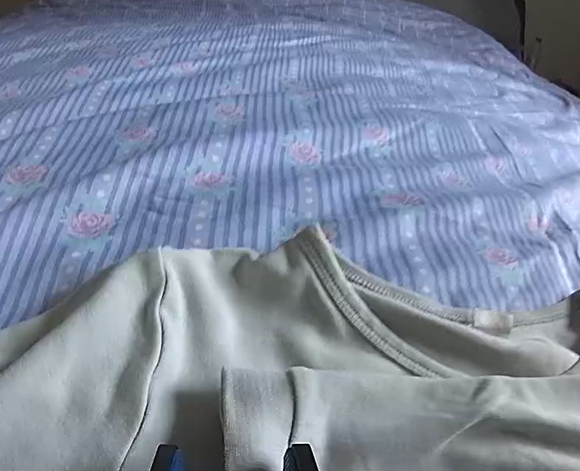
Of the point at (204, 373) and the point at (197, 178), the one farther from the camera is the point at (197, 178).
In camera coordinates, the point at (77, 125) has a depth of 275 mm.
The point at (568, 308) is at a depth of 214 mm.
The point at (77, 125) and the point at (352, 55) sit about 409 mm from each other.
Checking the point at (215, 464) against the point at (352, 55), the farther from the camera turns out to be the point at (352, 55).
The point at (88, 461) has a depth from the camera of 112 mm.
